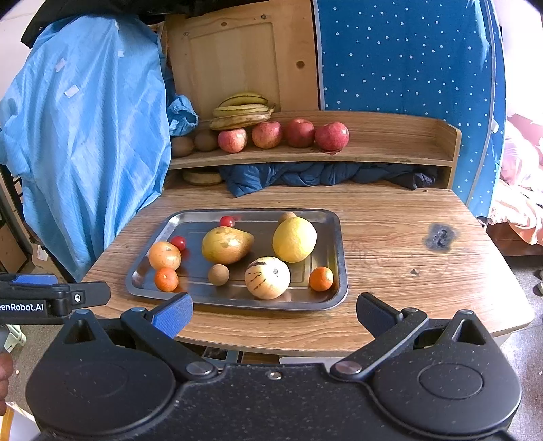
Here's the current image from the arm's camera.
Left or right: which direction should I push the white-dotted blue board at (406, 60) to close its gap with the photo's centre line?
Left.
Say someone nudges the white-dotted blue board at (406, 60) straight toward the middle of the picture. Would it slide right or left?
Left.
